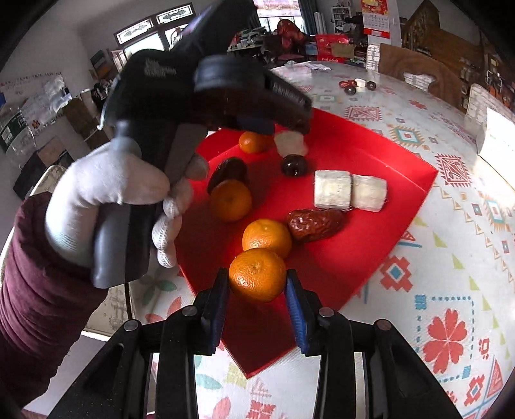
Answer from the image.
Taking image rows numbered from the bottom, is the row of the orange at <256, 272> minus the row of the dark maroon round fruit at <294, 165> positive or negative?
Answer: negative
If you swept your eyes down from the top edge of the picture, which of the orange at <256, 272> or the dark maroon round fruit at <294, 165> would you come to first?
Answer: the dark maroon round fruit
